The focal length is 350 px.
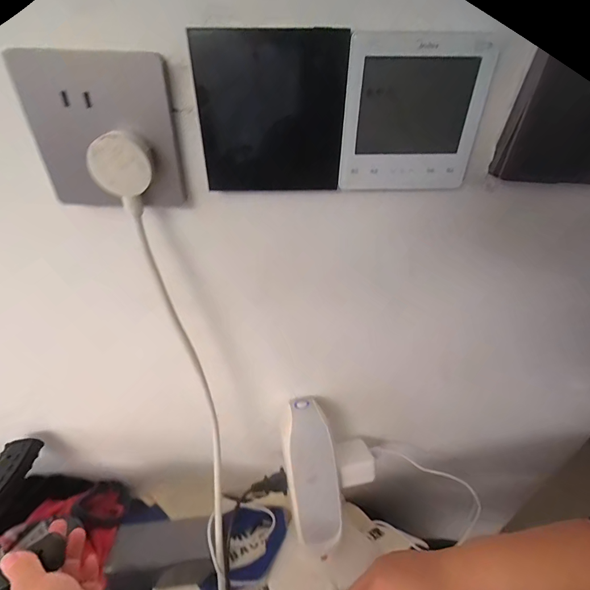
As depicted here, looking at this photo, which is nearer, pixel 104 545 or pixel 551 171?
pixel 551 171

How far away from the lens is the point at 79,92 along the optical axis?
19.8 centimetres

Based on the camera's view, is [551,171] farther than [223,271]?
No

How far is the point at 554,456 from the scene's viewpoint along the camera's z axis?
1.662 feet

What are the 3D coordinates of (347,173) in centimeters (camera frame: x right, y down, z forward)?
(3.5, -8.0, 22.7)

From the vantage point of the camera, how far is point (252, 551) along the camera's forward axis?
1.431 ft

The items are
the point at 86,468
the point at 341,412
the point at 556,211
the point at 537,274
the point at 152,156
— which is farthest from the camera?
the point at 86,468

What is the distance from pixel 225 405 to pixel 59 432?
23.1cm

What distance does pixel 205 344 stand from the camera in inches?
13.44

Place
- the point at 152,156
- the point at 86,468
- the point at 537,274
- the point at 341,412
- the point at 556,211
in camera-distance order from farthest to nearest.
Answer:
1. the point at 86,468
2. the point at 341,412
3. the point at 537,274
4. the point at 556,211
5. the point at 152,156

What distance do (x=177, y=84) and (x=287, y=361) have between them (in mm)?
267

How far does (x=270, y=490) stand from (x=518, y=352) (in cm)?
32.7

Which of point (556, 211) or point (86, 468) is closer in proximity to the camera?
point (556, 211)

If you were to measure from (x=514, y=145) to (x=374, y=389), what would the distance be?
0.29 m

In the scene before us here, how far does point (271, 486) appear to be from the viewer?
1.315 ft

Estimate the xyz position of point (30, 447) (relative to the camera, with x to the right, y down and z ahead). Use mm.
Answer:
(-315, 181, 412)

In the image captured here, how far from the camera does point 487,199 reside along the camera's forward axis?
0.26 meters

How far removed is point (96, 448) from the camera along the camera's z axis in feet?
1.50

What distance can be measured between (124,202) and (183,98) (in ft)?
0.25

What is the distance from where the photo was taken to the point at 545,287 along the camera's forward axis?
34.2cm

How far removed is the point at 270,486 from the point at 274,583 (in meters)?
0.12

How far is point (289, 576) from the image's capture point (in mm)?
407

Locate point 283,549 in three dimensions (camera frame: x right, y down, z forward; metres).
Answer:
(-0.014, 0.320, 0.434)
